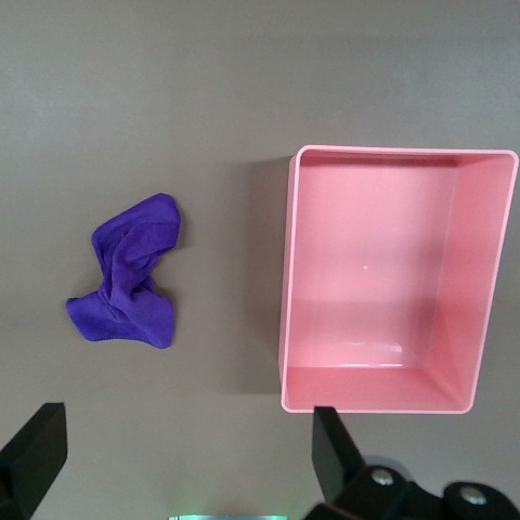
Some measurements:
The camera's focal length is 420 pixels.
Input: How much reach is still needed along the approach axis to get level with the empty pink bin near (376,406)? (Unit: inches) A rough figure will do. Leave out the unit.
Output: 14
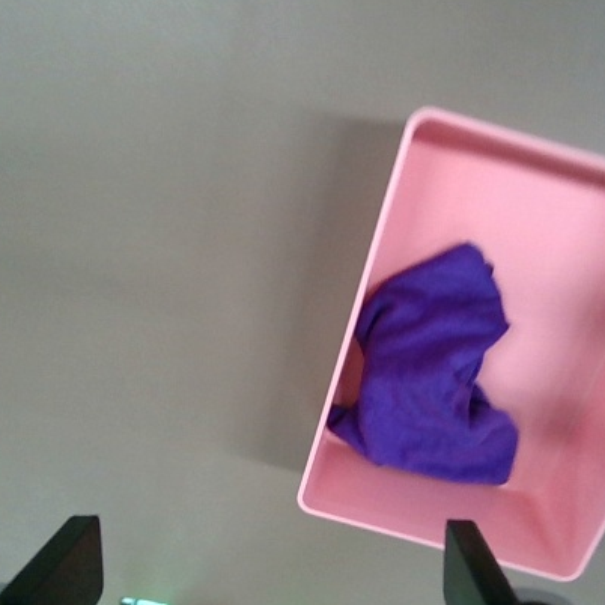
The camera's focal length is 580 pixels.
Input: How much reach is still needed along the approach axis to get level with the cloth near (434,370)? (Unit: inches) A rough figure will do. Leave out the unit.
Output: 12
